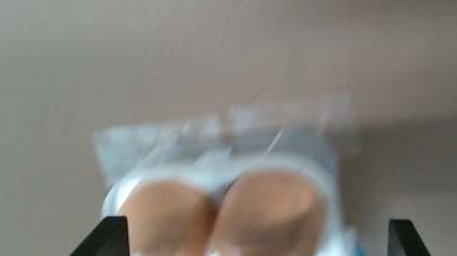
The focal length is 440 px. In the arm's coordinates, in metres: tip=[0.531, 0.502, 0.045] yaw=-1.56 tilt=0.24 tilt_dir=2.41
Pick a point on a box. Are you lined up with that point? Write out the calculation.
Box: at (233, 170)
Where the gripper would land: (262, 229)
Offset right in the image ≈ -0.015 m
Offset up in the image ≈ 0.015 m
Image right, in the arm's axes = (cos(yaw), sin(yaw)) = (cos(-1.56), sin(-1.56)) = (0.011, -1.000)
Image up, in the arm's axes = (-sin(yaw), cos(yaw)) = (1.000, 0.011)
Move = offset right × image right + offset up × image up = -0.015 × (0.011, -1.000) + 0.015 × (1.000, 0.011) = (0.015, 0.015) m
Goal = tip + move = (0.531, 0.502) + (0.015, 0.015) = (0.546, 0.517) m
Distance to move = √(0.015² + 0.015²) = 0.021 m
Lined up (within 0.02 m)? 0.021 ≥ 0.02, so no
